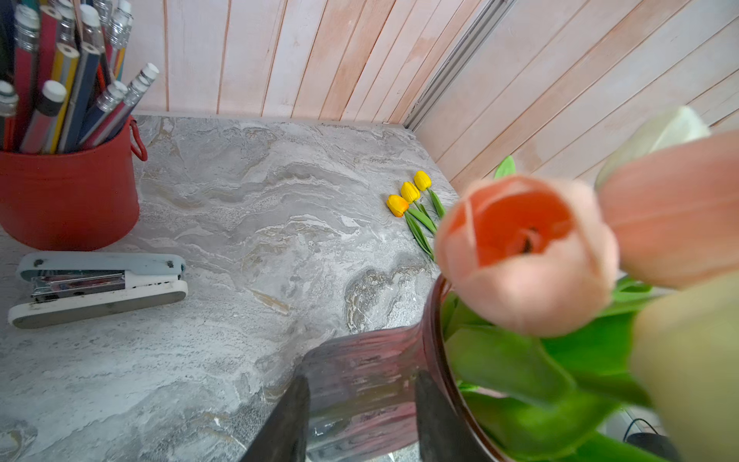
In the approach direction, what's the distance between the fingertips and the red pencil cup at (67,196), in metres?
0.115
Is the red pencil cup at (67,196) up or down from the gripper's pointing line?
up
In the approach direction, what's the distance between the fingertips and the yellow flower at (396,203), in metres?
0.396
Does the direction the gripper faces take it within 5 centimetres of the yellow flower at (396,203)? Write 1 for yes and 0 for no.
0
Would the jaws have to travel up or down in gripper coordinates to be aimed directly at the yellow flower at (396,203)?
down
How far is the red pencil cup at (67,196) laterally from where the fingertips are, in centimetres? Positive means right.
-21.1
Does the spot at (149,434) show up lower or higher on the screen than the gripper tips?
lower
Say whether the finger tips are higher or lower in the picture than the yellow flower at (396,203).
lower
